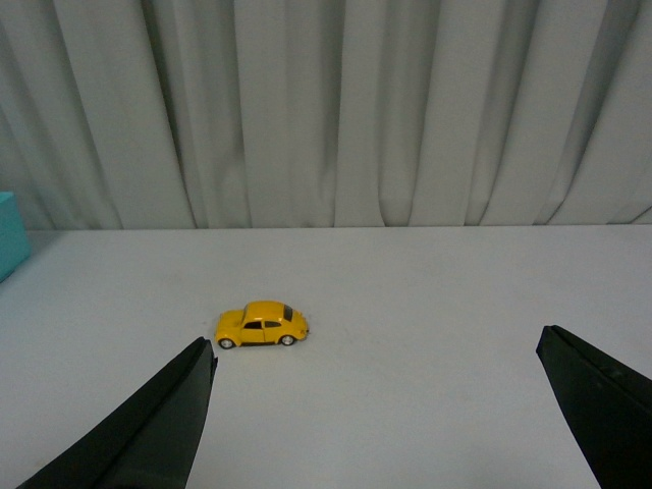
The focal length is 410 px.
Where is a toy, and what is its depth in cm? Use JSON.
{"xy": [268, 321], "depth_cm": 43.4}
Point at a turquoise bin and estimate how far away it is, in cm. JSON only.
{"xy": [14, 245], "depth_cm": 58.4}
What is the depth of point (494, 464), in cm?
34.0
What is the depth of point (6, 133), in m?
0.571
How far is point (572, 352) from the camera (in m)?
0.088
